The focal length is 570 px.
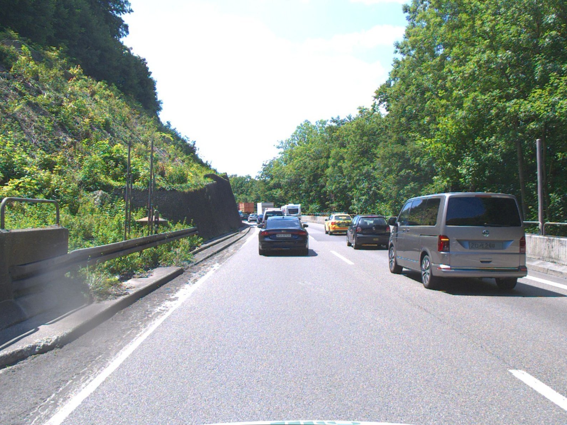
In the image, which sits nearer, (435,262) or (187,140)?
(435,262)

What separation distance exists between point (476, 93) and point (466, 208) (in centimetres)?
1788

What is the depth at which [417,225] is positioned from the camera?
13.9 metres

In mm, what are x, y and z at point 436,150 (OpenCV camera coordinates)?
(9237, -3582, 34486)

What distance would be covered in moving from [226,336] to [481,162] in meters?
27.8

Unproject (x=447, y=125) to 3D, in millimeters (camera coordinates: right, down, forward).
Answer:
(9448, -4764, 33008)

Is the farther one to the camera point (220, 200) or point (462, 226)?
point (220, 200)

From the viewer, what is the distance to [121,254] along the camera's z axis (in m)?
12.1

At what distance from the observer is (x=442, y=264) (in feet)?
36.6

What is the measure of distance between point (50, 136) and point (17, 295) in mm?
20238

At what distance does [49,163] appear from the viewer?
22.4m

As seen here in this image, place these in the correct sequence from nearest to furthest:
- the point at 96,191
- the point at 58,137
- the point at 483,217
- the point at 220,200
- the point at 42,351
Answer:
the point at 42,351, the point at 483,217, the point at 96,191, the point at 58,137, the point at 220,200

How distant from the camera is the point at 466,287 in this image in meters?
10.6

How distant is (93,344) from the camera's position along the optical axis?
687 cm

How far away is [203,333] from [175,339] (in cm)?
49

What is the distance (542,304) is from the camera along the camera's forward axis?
10.2m

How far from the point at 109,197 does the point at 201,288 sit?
1196cm

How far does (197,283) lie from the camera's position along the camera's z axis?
12.8 m

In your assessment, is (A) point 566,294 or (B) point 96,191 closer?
(A) point 566,294

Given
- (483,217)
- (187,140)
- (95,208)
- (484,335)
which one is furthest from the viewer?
(187,140)

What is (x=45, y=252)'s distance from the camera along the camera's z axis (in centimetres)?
819

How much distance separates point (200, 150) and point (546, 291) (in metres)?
55.4

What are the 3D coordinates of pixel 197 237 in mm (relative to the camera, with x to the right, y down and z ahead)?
(-3473, 971, 23052)
